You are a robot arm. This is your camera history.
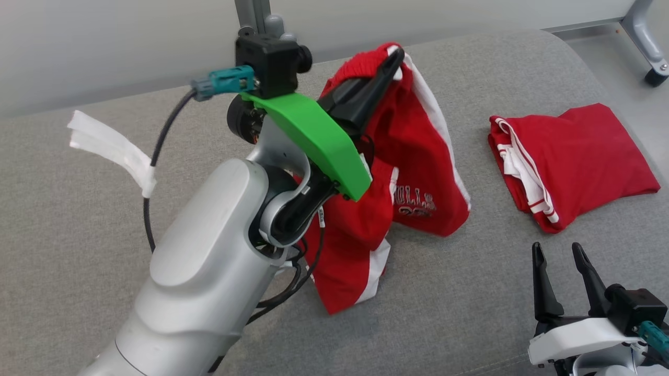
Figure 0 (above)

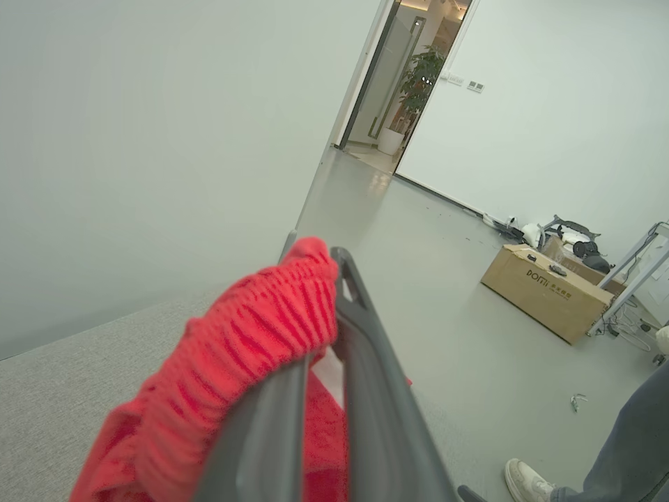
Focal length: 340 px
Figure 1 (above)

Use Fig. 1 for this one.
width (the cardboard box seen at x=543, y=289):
32 centimetres.
